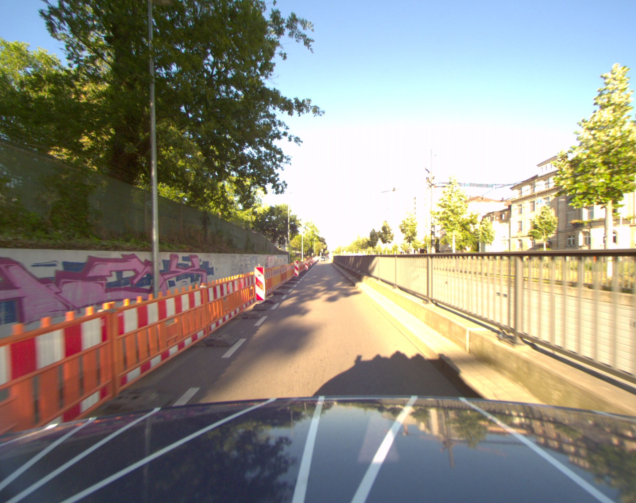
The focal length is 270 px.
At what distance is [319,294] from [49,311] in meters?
8.47

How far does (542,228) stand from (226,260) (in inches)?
1221

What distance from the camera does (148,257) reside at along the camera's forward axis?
769cm

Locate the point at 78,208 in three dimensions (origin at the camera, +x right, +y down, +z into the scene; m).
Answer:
(-6.44, -1.15, 7.51)

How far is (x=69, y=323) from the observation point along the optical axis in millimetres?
5312

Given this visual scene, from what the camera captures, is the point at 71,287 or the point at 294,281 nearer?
the point at 71,287

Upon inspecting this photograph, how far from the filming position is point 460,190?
1801cm

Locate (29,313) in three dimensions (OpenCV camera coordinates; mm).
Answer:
(-4771, 1026, 4572)

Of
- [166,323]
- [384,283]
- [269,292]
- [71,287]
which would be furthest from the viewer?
[269,292]

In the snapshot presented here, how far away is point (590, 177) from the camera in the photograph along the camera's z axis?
8.56 m

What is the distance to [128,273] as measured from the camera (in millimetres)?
6901

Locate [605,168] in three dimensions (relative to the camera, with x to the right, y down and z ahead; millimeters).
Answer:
(8607, -2453, 8120)

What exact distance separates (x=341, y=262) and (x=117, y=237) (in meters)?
25.3

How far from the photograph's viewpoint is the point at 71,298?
5.36m

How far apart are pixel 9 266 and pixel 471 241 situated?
84.3m

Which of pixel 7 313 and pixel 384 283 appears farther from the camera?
pixel 384 283

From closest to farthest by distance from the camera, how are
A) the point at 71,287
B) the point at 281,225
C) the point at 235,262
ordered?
the point at 71,287
the point at 235,262
the point at 281,225

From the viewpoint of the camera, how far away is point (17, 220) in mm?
5937

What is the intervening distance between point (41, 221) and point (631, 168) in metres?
15.2

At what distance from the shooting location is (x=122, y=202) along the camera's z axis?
912 cm

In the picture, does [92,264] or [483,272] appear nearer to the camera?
[483,272]

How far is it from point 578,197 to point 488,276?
8159mm

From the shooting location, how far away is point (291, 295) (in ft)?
38.9
